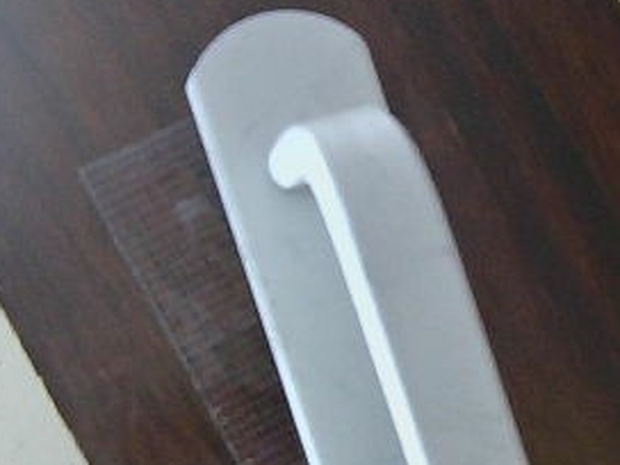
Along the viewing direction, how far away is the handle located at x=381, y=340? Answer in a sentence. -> The scene depth at the handle located at x=381, y=340 is 13.8 centimeters.
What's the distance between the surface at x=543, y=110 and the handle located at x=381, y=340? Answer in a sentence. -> Measured point to point, the surface at x=543, y=110 and the handle located at x=381, y=340 are 18.9 centimeters apart.
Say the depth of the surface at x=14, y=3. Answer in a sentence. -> The surface at x=14, y=3 appears at a camera distance of 18.0 centimeters.
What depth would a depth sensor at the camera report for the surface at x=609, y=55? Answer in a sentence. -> Relative to the camera, the surface at x=609, y=55 sits at a depth of 31.4 centimeters.
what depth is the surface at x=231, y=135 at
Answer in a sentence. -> Along the camera's viewing axis, the surface at x=231, y=135 is 16.6 centimeters out.
